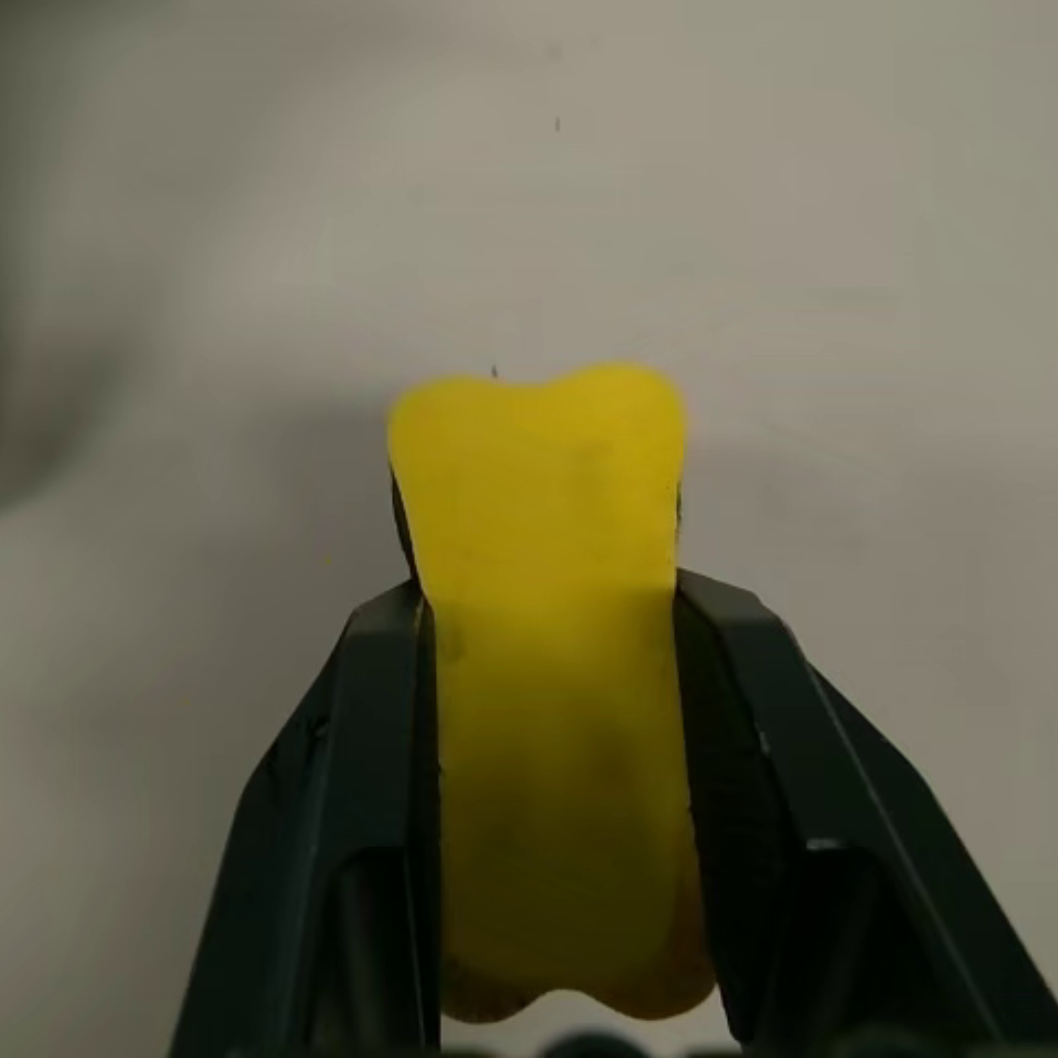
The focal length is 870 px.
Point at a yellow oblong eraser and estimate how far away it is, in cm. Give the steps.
Pixel: (541, 662)
Endpoints: (534, 385), (563, 988)
Span in pixels = sqrt((563 - 534)**2 + (988 - 385)**2) = 604 px
Actual span ~ 6.4 cm
Distance from the camera = focal length * actual span / span in pixels = 870 * 6.4 / 604 = 9.2 cm
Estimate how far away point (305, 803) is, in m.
0.07
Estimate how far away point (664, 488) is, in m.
0.10
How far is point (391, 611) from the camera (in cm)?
8.6
